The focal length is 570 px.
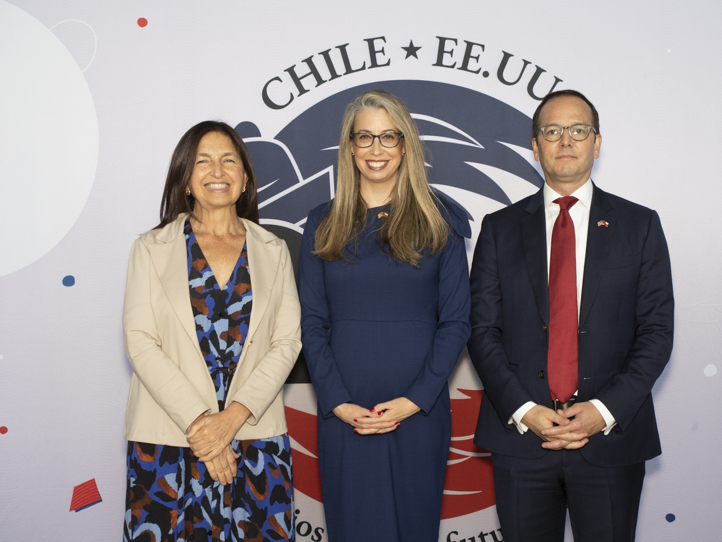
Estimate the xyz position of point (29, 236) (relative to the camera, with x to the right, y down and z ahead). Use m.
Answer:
(-1.65, -0.17, 2.88)

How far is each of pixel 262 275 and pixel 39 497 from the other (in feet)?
6.03

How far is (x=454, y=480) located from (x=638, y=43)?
237 cm

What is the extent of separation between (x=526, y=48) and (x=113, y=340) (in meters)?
2.53

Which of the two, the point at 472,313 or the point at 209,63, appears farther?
the point at 209,63

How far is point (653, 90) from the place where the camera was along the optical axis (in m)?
2.80

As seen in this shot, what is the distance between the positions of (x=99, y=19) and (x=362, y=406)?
2.37 metres

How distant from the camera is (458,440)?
2.84 m

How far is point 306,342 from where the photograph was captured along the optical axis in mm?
2050

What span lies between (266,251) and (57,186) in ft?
4.59

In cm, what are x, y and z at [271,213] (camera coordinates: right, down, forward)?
(-45, -29, 288)

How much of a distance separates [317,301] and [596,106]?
5.85ft

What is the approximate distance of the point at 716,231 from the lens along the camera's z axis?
9.07 ft

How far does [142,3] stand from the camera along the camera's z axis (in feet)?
9.51

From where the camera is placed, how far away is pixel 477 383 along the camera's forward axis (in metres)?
2.85

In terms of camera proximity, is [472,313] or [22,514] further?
[22,514]

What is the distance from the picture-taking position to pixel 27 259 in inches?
113

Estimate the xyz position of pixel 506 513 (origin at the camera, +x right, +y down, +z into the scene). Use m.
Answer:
(0.51, 0.85, 1.97)

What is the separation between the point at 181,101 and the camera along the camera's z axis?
2897mm

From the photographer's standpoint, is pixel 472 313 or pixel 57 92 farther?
pixel 57 92

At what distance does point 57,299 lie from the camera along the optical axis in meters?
2.88
